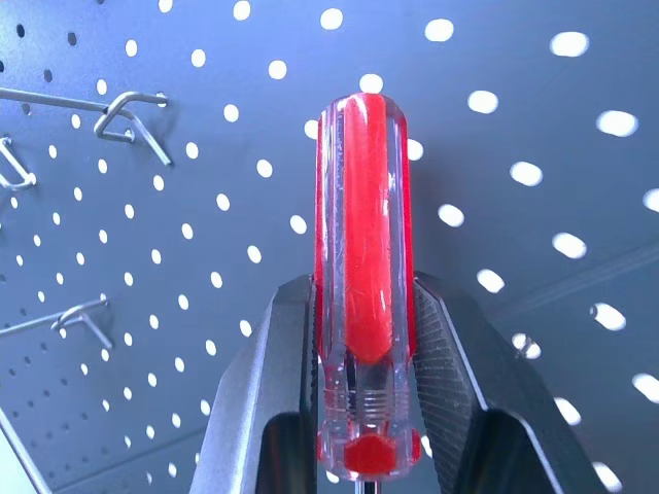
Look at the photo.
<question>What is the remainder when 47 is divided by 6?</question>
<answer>The remainder is 5.</answer>
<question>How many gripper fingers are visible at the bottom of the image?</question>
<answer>Two gripper fingers are visible.</answer>
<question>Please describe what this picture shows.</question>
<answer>The picture shows a screwdriver with a red and transparent handle held between two dark gripper fingers, in front of a perforated panel fitted with metal hooks.</answer>
<question>Is point (275, 355) out past 14 centimetres from the camera?</question>
<answer>No</answer>
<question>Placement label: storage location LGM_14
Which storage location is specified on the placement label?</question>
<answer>Storage location LGM_14.</answer>
